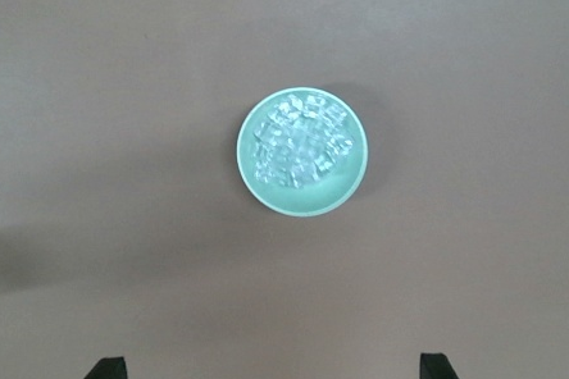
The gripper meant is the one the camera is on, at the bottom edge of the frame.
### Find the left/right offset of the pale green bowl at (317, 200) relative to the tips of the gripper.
Right 1.0 inches.

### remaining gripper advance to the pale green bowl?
Approx. 14.7 inches.

